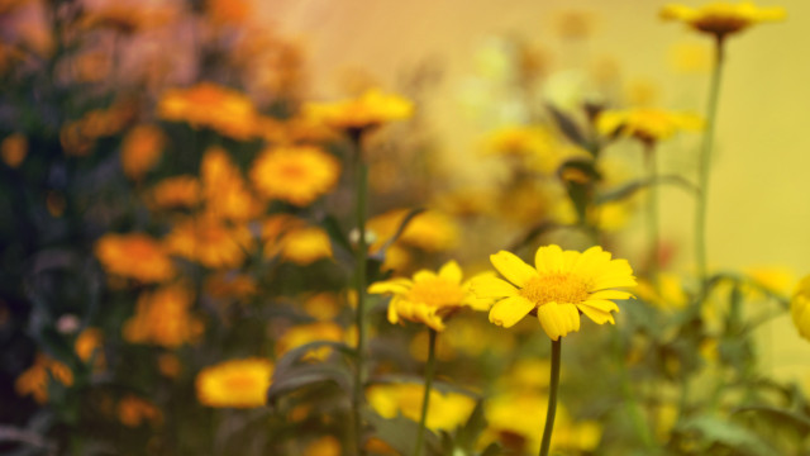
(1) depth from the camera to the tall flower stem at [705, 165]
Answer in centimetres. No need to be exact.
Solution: The depth is 43 centimetres.
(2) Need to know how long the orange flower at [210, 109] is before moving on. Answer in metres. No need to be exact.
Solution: 0.05 metres or so.
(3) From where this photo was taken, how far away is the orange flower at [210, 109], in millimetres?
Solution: Maybe 574 millimetres.
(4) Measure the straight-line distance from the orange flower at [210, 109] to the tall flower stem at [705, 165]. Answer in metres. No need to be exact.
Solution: Around 0.26 metres.
